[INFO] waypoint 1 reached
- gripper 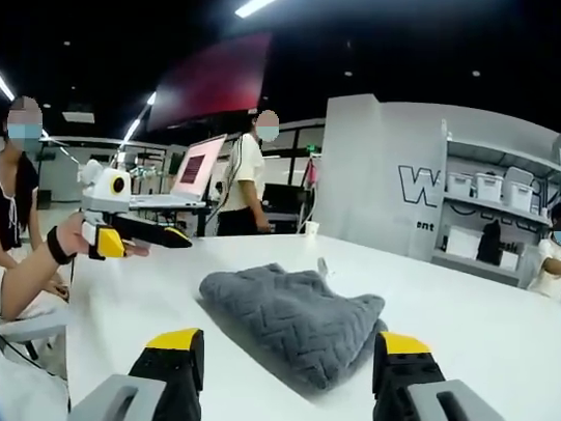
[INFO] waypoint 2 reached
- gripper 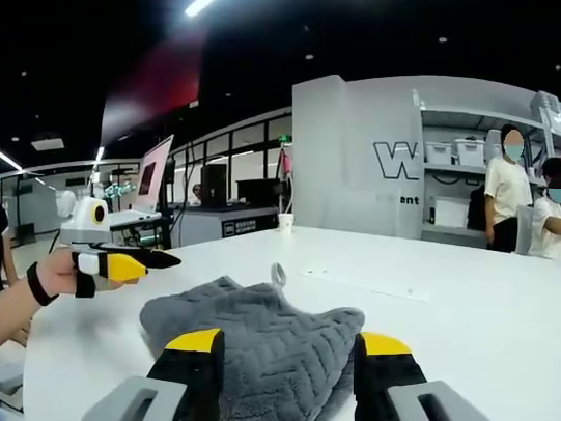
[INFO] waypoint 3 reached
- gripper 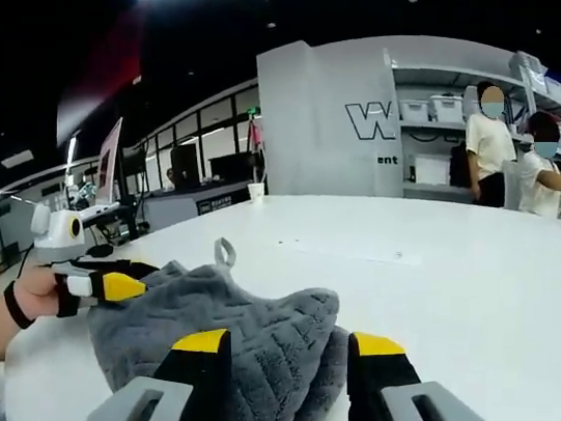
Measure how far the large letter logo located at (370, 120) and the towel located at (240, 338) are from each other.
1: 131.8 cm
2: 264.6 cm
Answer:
2
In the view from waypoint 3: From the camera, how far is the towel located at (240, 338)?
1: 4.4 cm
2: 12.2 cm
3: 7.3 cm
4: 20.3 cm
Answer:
2
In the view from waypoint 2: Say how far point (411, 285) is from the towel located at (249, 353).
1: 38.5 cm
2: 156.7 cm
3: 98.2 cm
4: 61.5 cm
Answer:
1
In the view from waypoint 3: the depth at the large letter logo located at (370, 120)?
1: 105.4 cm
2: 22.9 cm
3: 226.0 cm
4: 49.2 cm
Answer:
3
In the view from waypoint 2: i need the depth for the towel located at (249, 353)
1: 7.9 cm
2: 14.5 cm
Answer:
2
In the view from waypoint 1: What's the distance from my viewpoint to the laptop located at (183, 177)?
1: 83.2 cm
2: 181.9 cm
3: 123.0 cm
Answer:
1
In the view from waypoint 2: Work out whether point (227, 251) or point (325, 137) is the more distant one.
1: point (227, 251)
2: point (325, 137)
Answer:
2
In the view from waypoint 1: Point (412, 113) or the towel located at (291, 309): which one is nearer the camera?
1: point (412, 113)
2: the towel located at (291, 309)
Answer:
2
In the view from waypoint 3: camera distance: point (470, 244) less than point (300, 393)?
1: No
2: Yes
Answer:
1
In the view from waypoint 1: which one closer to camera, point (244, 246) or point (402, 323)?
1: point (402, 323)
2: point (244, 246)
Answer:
1
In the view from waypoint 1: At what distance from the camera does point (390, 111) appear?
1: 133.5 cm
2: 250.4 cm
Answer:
2
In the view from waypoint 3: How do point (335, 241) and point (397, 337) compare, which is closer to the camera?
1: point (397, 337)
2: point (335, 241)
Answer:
1
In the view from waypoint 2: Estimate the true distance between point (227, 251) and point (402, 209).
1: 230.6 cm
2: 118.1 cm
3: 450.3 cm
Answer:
1
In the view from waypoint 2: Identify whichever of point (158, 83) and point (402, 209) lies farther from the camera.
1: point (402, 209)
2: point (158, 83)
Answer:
1
